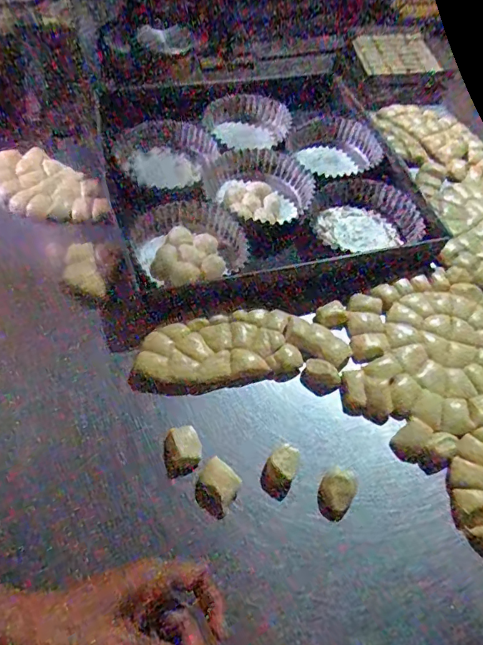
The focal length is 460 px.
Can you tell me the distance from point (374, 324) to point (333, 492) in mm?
237

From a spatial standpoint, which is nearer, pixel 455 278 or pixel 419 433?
pixel 419 433

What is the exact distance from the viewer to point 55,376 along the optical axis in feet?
1.668

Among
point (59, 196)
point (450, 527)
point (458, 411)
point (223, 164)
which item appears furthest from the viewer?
point (223, 164)

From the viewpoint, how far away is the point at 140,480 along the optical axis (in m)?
0.482

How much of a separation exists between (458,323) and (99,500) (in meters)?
0.501

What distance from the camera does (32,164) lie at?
74.4cm

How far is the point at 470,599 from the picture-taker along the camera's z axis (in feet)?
1.507

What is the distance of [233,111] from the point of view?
83.9cm

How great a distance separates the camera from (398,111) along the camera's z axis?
35.49 inches

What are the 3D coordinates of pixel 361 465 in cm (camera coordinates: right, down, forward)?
(13.8, 16.4, 52.7)

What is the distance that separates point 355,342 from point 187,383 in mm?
227

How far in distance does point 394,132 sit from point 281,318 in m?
0.487

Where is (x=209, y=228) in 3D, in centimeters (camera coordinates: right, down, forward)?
(-4.7, -13.9, 68.1)

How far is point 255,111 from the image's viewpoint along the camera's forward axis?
0.841 meters

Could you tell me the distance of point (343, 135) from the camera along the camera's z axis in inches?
33.28

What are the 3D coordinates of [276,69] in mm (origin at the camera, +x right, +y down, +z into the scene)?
(63, -458, 831)

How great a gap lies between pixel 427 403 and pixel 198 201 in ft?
1.404

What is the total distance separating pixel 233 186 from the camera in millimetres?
752

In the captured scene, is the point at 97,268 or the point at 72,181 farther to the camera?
the point at 72,181

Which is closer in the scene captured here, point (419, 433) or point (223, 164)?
point (419, 433)

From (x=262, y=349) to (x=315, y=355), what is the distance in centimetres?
7.0

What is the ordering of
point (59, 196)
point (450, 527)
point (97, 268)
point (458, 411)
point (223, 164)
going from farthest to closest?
point (223, 164)
point (59, 196)
point (97, 268)
point (458, 411)
point (450, 527)
